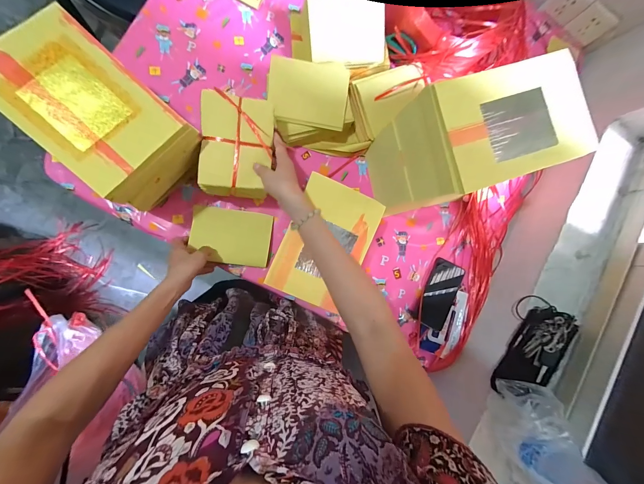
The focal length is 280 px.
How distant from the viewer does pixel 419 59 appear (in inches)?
24.32

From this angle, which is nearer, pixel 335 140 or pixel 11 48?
pixel 11 48

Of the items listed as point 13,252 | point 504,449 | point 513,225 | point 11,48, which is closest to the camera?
point 11,48

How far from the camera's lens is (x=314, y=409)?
9.07 inches

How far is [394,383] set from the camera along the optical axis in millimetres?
279

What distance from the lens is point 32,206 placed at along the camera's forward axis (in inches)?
44.65

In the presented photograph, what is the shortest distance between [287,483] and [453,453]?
13.7 centimetres

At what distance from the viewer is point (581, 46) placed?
2.640 feet

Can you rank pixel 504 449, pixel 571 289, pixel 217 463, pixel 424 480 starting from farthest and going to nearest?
1. pixel 571 289
2. pixel 504 449
3. pixel 424 480
4. pixel 217 463

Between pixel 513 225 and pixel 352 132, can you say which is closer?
pixel 352 132

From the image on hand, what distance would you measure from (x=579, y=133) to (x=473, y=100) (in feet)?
0.568

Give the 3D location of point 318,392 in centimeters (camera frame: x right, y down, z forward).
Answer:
(-0.3, 13.8, 25.2)

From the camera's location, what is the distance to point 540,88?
0.424 metres

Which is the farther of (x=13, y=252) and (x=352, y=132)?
(x=13, y=252)

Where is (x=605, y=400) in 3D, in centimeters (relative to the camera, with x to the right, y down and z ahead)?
(51.6, 28.8, 50.1)

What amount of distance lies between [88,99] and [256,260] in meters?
0.380

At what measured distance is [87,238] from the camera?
1211mm

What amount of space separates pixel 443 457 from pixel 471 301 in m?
0.541

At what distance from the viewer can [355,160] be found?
66.9 centimetres

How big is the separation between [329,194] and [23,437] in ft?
1.608

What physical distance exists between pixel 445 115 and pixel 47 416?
592 mm

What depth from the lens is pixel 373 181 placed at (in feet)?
2.163

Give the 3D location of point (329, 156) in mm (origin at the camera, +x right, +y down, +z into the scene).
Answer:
(18, -202, 650)
